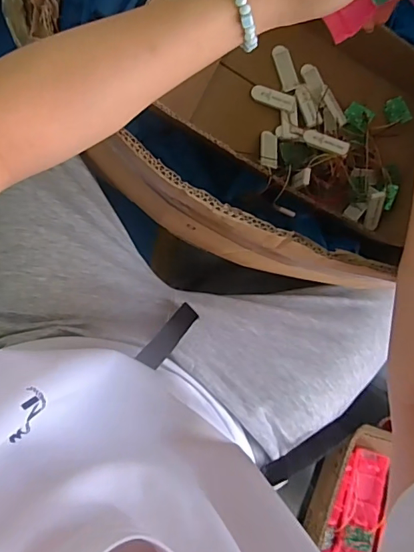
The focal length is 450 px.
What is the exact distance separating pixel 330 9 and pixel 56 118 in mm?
192

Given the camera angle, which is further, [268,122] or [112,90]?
[268,122]

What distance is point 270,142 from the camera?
0.58 meters

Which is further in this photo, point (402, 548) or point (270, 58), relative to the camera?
point (270, 58)

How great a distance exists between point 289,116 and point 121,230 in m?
0.27

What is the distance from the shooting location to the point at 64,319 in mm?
476

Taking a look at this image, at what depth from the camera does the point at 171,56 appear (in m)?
0.28

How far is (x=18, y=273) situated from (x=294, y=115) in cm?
39.5

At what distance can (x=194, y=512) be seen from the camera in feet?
0.83

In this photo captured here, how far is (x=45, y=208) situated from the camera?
500mm

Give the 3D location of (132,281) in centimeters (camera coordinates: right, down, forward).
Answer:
(-8.9, 0.5, 52.9)

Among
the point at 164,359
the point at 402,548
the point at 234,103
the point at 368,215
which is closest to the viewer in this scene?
the point at 402,548

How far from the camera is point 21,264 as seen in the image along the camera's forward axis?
46.7 centimetres

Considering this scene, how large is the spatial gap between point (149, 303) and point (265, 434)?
0.19 m

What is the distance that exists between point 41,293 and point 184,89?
0.30 m

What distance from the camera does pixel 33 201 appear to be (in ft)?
1.61

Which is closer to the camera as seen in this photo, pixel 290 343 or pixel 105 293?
pixel 105 293

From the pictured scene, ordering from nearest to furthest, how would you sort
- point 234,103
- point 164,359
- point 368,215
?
point 164,359 → point 234,103 → point 368,215

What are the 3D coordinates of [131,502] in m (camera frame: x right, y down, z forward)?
(-0.039, 0.111, 0.236)

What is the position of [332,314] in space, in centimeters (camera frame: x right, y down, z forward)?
(16.1, 4.7, 62.2)

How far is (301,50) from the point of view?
62.6 cm

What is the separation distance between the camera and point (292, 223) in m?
0.61
